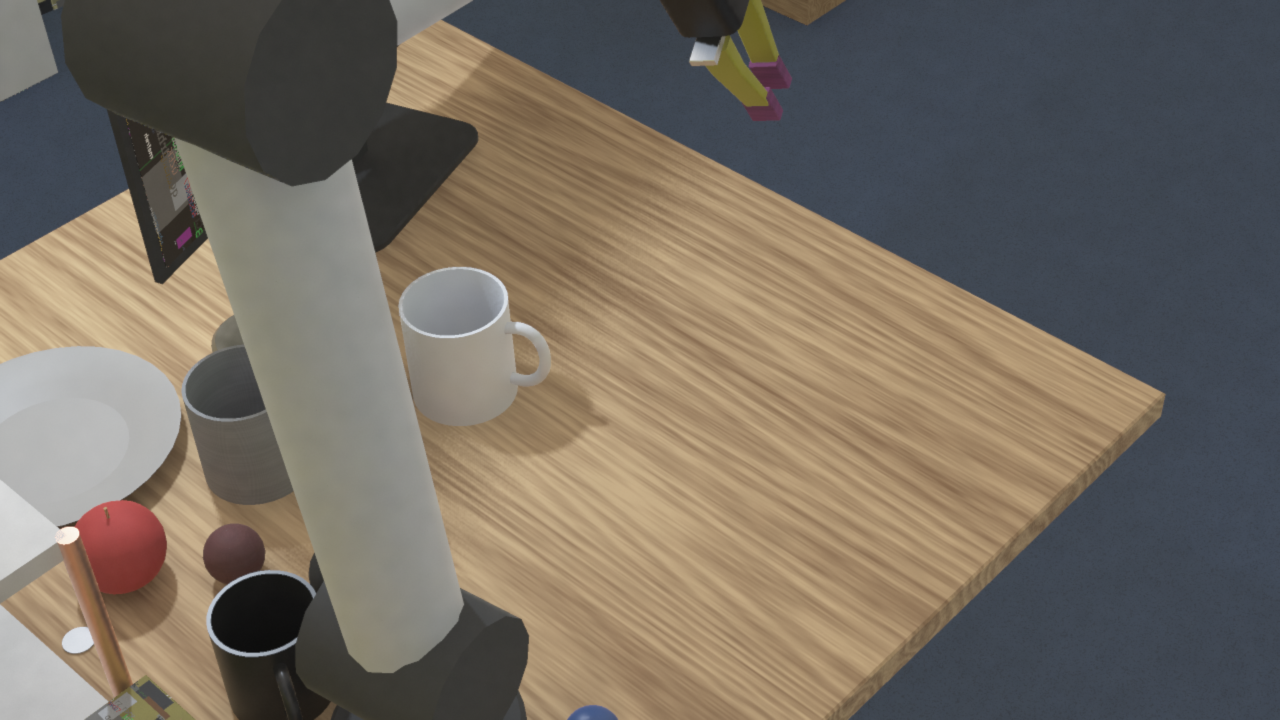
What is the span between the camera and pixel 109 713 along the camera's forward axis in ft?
4.175

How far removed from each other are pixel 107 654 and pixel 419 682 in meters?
0.236

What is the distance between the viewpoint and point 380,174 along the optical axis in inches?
71.89

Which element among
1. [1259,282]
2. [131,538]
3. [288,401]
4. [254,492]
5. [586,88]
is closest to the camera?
[288,401]

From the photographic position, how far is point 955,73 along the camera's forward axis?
3.432 meters

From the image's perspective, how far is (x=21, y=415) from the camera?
1.598 m

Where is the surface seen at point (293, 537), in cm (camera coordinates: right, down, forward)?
(-27.7, 14.2, 148.6)

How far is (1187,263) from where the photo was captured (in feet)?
9.860

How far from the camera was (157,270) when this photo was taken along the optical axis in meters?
1.567

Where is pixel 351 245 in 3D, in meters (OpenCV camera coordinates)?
(-0.149, -0.059, 0.956)

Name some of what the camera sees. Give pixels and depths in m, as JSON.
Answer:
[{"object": "coin", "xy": [77, 641], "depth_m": 1.412}]

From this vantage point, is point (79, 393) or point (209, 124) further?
point (79, 393)

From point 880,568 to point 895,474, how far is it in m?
0.103

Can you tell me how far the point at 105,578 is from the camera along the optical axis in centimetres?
140.9

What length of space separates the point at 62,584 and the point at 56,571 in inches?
0.63

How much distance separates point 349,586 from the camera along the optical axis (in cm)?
113.3

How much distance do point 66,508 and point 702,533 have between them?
1.692 feet

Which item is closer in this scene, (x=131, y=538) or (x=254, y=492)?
(x=131, y=538)
